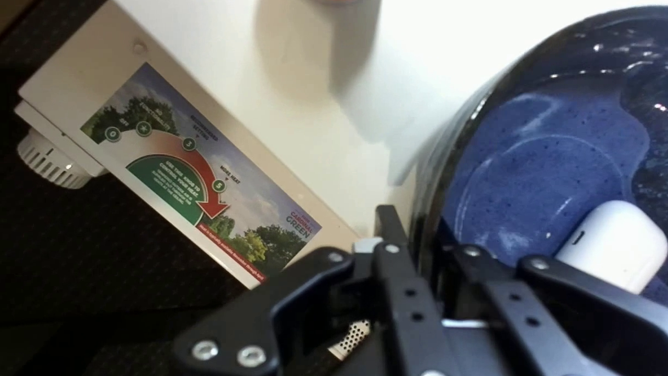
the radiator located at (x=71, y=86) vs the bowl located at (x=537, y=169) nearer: bowl
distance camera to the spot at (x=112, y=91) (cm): 32.4
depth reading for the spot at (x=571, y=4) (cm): 20.0
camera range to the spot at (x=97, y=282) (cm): 95.8
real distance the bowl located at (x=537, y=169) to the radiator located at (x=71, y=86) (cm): 33.7
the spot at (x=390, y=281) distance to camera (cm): 10.2
